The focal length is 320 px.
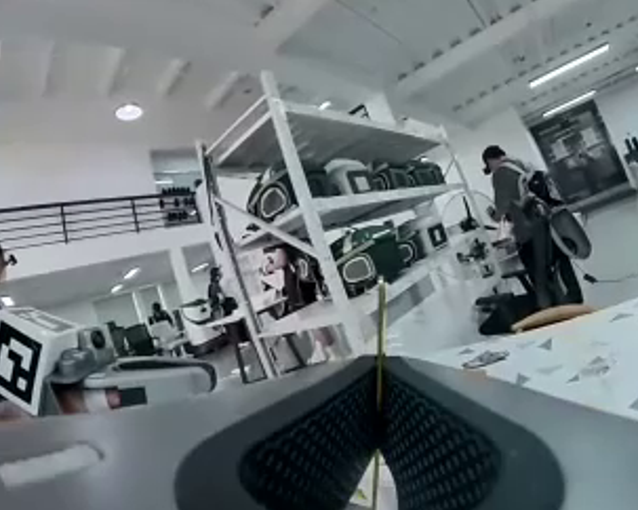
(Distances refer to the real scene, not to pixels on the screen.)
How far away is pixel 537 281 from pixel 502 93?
3.97 m

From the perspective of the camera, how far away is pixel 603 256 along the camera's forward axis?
285.0 centimetres

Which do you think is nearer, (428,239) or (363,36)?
(428,239)

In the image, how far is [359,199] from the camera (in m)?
1.34

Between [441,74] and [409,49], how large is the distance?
541 millimetres

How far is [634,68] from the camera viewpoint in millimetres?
2780

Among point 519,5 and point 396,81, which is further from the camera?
point 396,81

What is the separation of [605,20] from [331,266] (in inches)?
189.24

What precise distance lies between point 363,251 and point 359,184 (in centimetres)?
40.2

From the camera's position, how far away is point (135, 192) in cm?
676.2

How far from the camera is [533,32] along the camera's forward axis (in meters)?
2.56

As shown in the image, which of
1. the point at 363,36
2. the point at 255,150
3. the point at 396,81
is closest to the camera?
the point at 255,150

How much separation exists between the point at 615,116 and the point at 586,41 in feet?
4.34

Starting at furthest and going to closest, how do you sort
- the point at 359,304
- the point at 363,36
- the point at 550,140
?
the point at 550,140 > the point at 363,36 > the point at 359,304

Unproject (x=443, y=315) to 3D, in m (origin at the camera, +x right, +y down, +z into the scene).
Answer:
(0.759, 0.392, 1.889)

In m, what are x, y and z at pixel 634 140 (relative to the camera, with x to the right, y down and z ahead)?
(4.769, -1.631, 3.166)

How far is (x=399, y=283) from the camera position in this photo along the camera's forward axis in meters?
1.35

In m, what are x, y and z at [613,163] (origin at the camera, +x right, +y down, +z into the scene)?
(4.708, -1.358, 3.621)

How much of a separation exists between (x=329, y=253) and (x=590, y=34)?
494.4 centimetres

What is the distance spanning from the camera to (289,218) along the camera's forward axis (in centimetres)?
124.8

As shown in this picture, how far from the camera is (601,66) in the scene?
314.2cm

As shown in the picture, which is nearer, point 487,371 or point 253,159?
point 487,371

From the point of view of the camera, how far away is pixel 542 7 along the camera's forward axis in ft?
6.53
